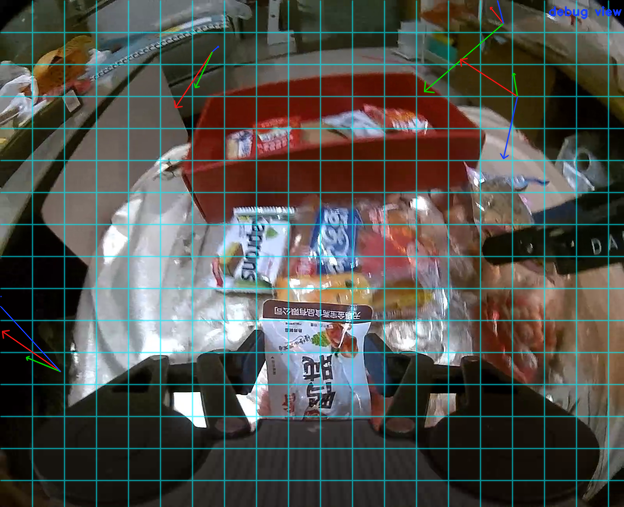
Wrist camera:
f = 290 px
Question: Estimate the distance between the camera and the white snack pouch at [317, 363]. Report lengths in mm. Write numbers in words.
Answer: One hundred fifty-one millimetres.

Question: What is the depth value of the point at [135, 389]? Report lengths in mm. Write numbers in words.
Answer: Seventy-four millimetres.

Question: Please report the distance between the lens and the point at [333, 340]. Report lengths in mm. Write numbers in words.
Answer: One hundred fifty-six millimetres.

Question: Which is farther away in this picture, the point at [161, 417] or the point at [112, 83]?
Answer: The point at [112, 83].

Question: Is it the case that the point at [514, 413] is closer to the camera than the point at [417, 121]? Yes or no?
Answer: Yes.

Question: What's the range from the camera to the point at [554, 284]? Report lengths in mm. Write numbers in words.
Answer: Two hundred nine millimetres.

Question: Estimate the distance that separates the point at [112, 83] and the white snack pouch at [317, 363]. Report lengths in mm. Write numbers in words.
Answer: Five hundred seventy-one millimetres.

